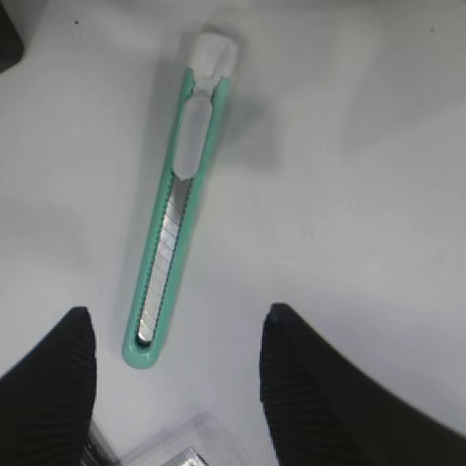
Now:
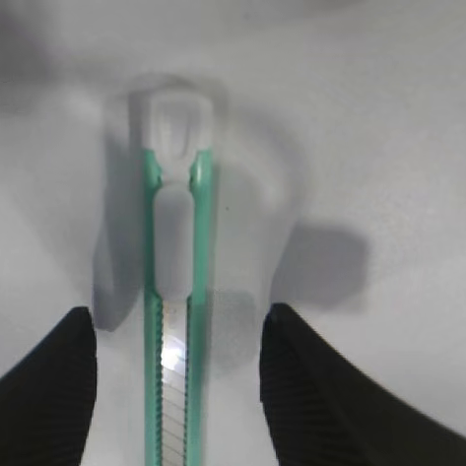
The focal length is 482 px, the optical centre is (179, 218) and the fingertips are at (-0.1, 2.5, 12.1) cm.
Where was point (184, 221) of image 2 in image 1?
[202, 122]
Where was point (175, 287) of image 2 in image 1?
[185, 169]
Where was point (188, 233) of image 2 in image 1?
[203, 131]
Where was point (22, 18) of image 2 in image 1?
out of view
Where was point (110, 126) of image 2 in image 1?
[164, 53]
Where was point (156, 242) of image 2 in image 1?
[179, 134]
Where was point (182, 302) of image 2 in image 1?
[186, 182]
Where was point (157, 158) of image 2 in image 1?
[194, 75]
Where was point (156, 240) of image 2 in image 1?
[179, 132]
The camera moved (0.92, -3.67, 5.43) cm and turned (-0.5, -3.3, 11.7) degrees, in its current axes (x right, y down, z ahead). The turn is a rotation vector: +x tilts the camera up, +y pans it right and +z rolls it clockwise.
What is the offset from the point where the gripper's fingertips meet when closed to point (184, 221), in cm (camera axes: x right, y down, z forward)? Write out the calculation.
In image 1: (202, 122)
Lens distortion: small
Corrected for the turn = (202, 122) rotated by (0.5, 3.3, -11.7) degrees = (209, 112)
Shift in y = 112 - 221 = -109 px
Pixels from centre = 112 - 218 = -106 px
Depth = (focal length * move down - pixels from centre * move ahead) / shift = (482 * (-3.67) - (-106) * 5.43) / (-109) = (-1768.94 - (-575.58)) / (-109) = -1193.36 / (-109) = 10.9 cm
Right of the camera = (x - centre x) * depth / focal length = (184 - 179) * 10.9 / 482 = 0.1 cm
Down from the camera = (y - centre y) * depth / focal length = (221 - 218) * 10.9 / 482 = 0.1 cm
Offset = (right, down, depth) - fingertips = (0.1, 0.1, 10.9) - (-0.1, 2.5, 12.1) = (0.2, -2.4, -1.2) cm
Would closing now pinch that exact spot? no
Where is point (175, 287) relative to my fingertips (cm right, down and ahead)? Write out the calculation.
In image 1: (185, 169)
Lens distortion: small
Corrected for the turn = (185, 169) rotated by (0.5, 3.3, -11.7) degrees = (202, 162)
Shift in y = 162 - 287 = -125 px
Pixels from centre = 162 - 218 = -56 px
Depth = (focal length * move down - pixels from centre * move ahead) / shift = (482 * (-3.67) - (-56) * 5.43) / (-125) = (-1768.94 - (-304.08)) / (-125) = -1464.86 / (-125) = 11.7 cm
Right of the camera = (x - centre x) * depth / focal length = (175 - 179) * 11.7 / 482 = -0.1 cm
Down from the camera = (y - centre y) * depth / focal length = (287 - 218) * 11.7 / 482 = 1.7 cm
Offset = (right, down, depth) - fingertips = (-0.1, 1.7, 11.7) - (-0.1, 2.5, 12.1) = (0.0, -0.8, -0.4) cm
Would closing now pinch that exact spot? yes
